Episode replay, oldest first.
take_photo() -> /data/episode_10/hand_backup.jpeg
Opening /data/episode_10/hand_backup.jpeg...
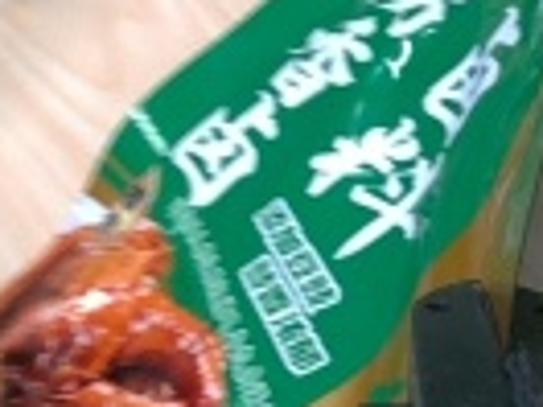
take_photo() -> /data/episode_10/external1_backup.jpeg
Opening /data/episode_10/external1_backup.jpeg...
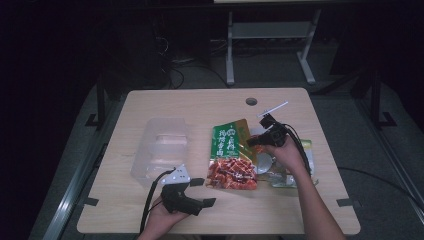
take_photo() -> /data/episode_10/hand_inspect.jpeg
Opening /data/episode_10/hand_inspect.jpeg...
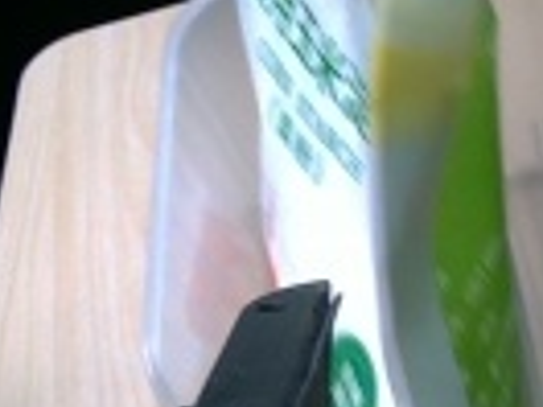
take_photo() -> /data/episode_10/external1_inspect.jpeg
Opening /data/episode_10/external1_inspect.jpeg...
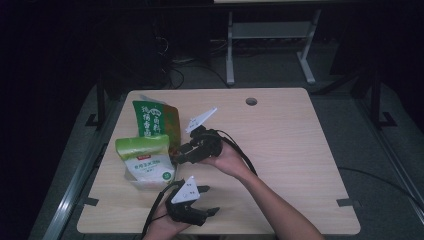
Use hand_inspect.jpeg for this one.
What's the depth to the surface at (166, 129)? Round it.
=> Roughly 21 cm
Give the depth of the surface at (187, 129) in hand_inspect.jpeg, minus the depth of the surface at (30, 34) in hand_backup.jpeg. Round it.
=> -6 cm
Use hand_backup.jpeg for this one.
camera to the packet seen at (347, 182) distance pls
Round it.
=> Roughly 17 cm
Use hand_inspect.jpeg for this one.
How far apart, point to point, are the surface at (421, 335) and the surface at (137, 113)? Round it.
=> Roughly 24 cm
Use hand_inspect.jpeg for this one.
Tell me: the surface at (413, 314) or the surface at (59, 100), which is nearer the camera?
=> The surface at (413, 314)
